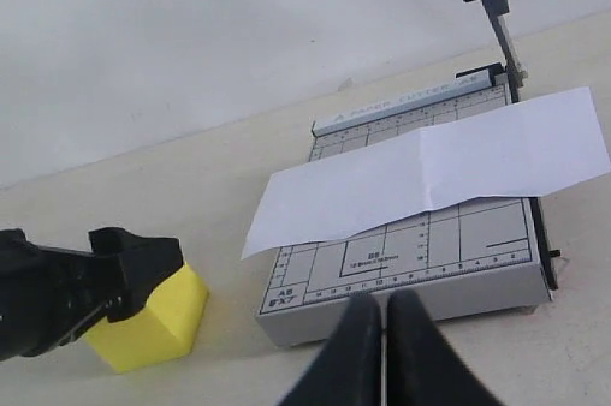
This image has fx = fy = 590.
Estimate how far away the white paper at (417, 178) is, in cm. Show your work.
Physical size ≈ 26.1 cm
Edges: (252, 221), (600, 131)
Size in the image = √((600 − 252)² + (221 − 131)²) = 359 px
Distance = focal length × physical size / size in the image = 590 × 26.1 / 359 = 42.9 cm
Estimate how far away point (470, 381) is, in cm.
8.3
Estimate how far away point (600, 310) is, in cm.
32.4
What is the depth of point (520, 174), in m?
0.378
